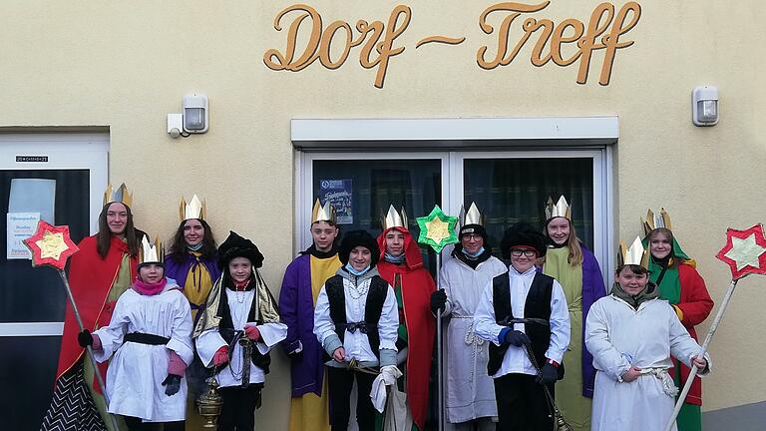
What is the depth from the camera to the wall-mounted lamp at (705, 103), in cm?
695.3
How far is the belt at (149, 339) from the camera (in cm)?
616.0
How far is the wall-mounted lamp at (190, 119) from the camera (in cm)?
702.3
